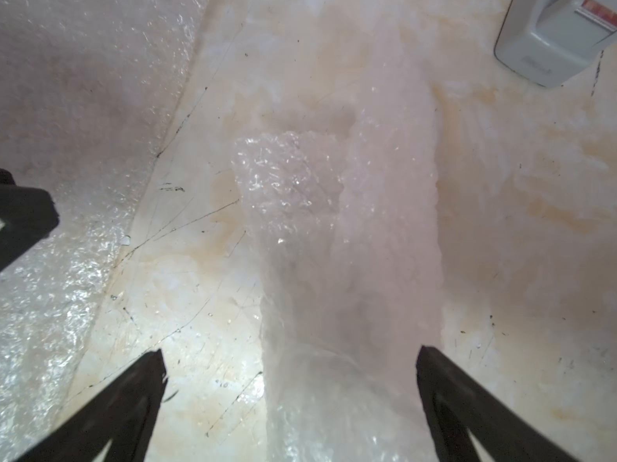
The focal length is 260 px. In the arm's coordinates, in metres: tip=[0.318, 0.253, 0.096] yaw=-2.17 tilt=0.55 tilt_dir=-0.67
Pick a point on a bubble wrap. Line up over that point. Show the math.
Bubble wrap: at (46, 79)
Where the gripper would land: (281, 314)
Offset right in the image ≈ -0.161 m
Offset up in the image ≈ 0.148 m
Image right, in the arm's axes = (cos(yaw), sin(yaw)) = (cos(-2.17), sin(-2.17)) = (-0.564, -0.826)
Image up, in the arm's axes = (-sin(yaw), cos(yaw)) = (0.826, -0.564)
Move = offset right × image right + offset up × image up = -0.161 × (-0.564, -0.826) + 0.148 × (0.826, -0.564) = (0.213, 0.050) m
Goal = tip + move = (0.318, 0.253) + (0.213, 0.050) = (0.531, 0.303) m
Length of the move = √(0.213² + 0.050²) = 0.219 m
Lined up before the move (within 0.02 m)? 0.219 ≥ 0.02, so no
